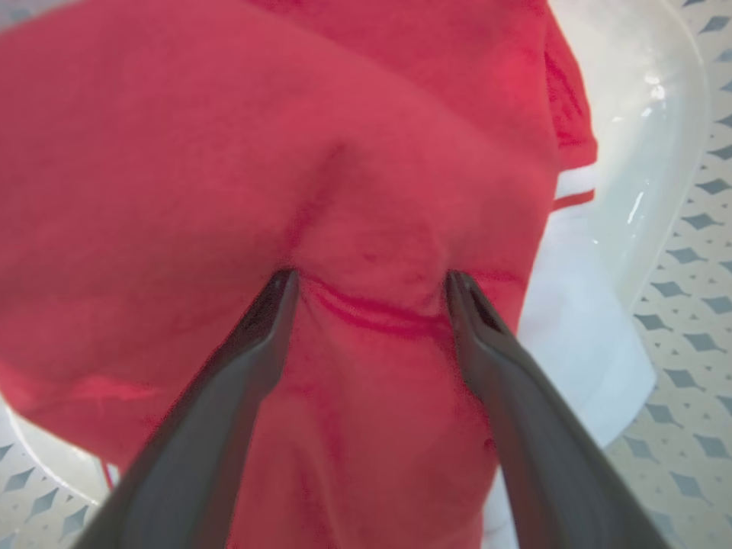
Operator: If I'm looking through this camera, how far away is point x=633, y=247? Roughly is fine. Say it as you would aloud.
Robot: Fifteen centimetres
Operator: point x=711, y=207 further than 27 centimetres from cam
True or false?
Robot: False
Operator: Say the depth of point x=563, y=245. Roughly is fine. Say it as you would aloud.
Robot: Fourteen centimetres
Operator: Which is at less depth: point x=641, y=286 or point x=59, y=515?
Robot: Point x=59, y=515
